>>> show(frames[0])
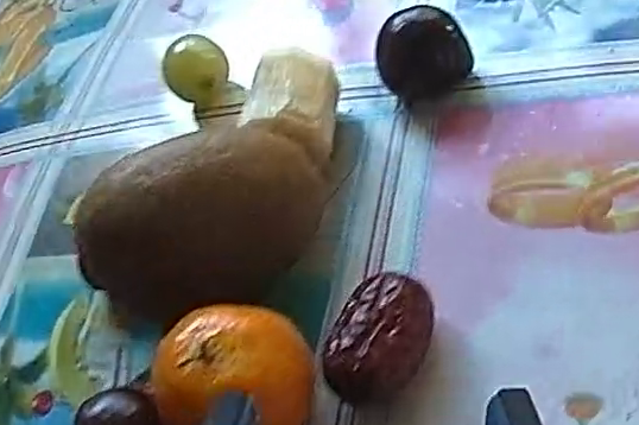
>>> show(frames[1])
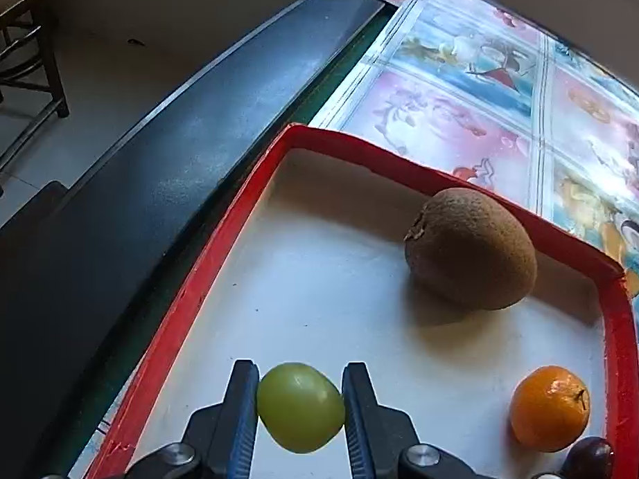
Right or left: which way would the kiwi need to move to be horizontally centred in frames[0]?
right
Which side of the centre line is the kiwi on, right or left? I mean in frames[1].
right
